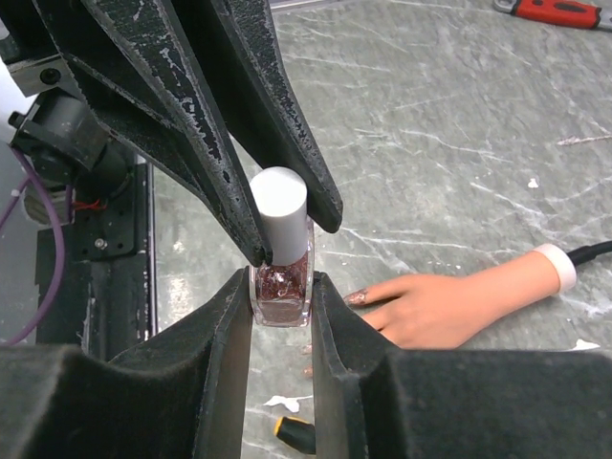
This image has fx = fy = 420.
How far into the scene is the white cap @ (278, 216), counting from the camera (inches)?
Answer:
Around 4 inches.
Estimate the distance that separates the point at (58, 309) and the point at (322, 307). Measure in inches.
Answer:
Around 17 inches.
Given 30 inches, is the point at (58, 309) nearer the camera than that? Write 1 for yes and 0 for no.
Answer:
1
Roughly how far is the point at (217, 58) from the point at (367, 424) in the actual scene (inches)?
Answer:
Around 3 inches.
For the point at (461, 56) and the point at (322, 307), how much farther from the camera is the first (inches)?
Answer:
Around 17 inches.
